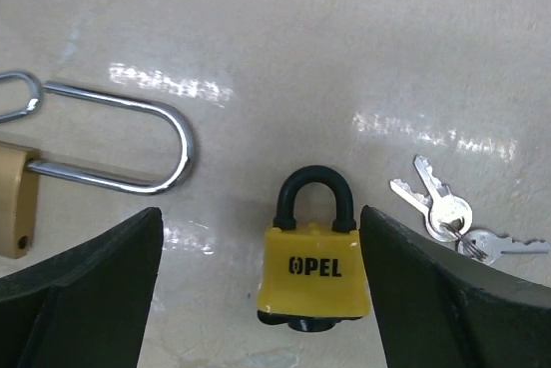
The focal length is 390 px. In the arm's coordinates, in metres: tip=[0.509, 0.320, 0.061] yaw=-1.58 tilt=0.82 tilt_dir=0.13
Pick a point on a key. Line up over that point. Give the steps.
Key: pixel (494, 245)
Spot straight below the gripper: (273, 200)
Error right in the image ~ 0.102 m
Error up in the image ~ -0.018 m
Image right, in the arm's axes = (cos(yaw), sin(yaw)) = (cos(-1.58), sin(-1.58)) = (-0.009, -1.000)
Image up, in the arm's axes = (-sin(yaw), cos(yaw)) = (1.000, -0.009)
Move = error right * image right + error up * image up = 0.102 * (-0.009, -1.000) + (-0.018) * (1.000, -0.009) = (-0.019, -0.102) m
New position = tip + move = (0.509, 0.320) + (-0.019, -0.102) = (0.490, 0.218) m
Distance to move = sqrt((-0.019)**2 + (-0.102)**2) = 0.104 m
Lined up before moving (within 0.02 m)? 0.104 >= 0.02, so no
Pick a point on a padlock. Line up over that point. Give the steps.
Padlock: pixel (312, 288)
Spot straight below the gripper: (273, 200)
Error right in the image ~ 0.020 m
Error up in the image ~ -0.032 m
Image right, in the arm's axes = (cos(yaw), sin(yaw)) = (cos(-1.58), sin(-1.58)) = (-0.009, -1.000)
Image up, in the arm's axes = (-sin(yaw), cos(yaw)) = (1.000, -0.009)
Move = error right * image right + error up * image up = 0.020 * (-0.009, -1.000) + (-0.032) * (1.000, -0.009) = (-0.032, -0.020) m
New position = tip + move = (0.509, 0.320) + (-0.032, -0.020) = (0.477, 0.300) m
Distance to move = sqrt((-0.032)**2 + (-0.020)**2) = 0.038 m
Lined up before moving (within 0.02 m)? 0.038 >= 0.02, so no
